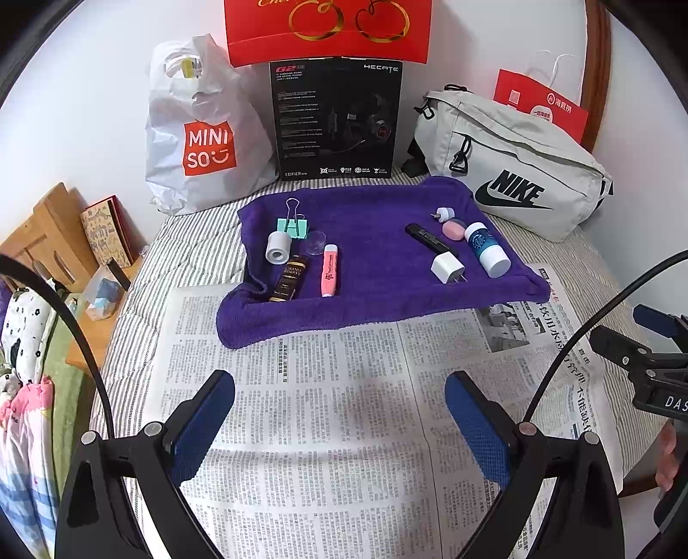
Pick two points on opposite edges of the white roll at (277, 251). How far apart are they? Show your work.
Actual size ~ 4.1 cm
Edges: (276, 264), (281, 231)
Size in the image = sqrt((281 - 276)**2 + (264 - 231)**2) = 33 px
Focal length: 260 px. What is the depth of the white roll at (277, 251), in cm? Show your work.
Distance from the camera = focal length * actual size / size in the image = 260 * 4.1 / 33 = 32.3 cm
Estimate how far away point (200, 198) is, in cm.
38.2
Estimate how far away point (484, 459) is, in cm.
6.8
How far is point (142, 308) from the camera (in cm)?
28.5
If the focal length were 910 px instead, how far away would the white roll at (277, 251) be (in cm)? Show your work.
Distance from the camera = focal length * actual size / size in the image = 910 * 4.1 / 33 = 113.1 cm
